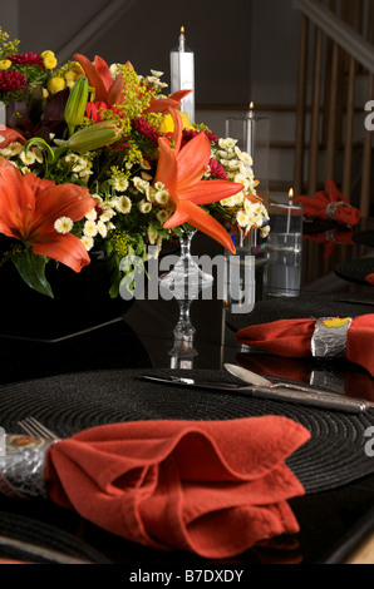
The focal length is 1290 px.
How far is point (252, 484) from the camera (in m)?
0.962
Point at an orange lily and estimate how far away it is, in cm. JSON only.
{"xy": [192, 184], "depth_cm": 138.3}
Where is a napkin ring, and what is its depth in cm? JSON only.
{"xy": [330, 337], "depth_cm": 137.2}
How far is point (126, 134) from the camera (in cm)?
140.7
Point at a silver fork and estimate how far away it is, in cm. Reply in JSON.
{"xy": [37, 429], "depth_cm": 107.1}
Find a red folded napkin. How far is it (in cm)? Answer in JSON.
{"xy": [181, 481], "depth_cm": 96.3}
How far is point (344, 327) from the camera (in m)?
1.369
